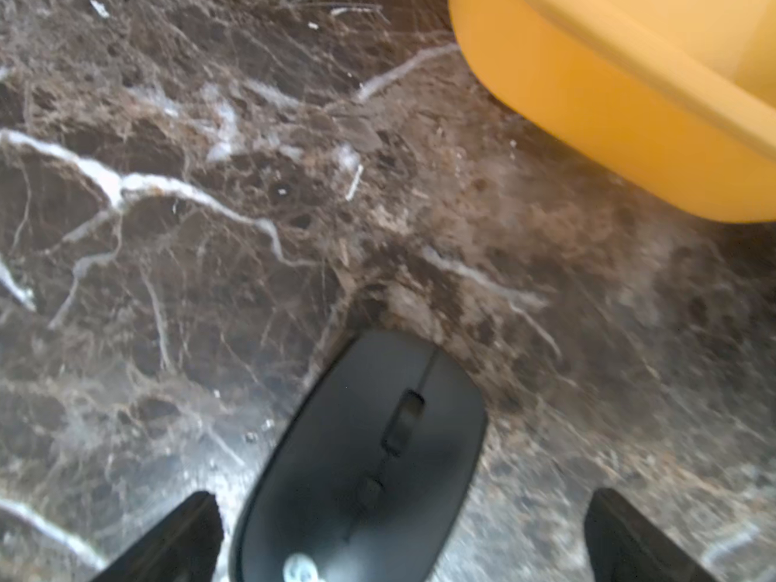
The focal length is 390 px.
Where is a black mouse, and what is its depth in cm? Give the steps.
Pixel: (349, 515)
Edge pixels: (275, 450), (443, 541)
Apparent span = sqrt((443 - 275)^2 + (541 - 450)^2) = 191 px
Real span ≈ 6.3 cm
Depth = focal length * real span / apparent span = 390 * 6.3 / 191 = 12.9 cm
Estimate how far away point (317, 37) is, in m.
0.138
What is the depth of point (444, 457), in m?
0.131
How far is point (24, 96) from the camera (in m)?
0.134
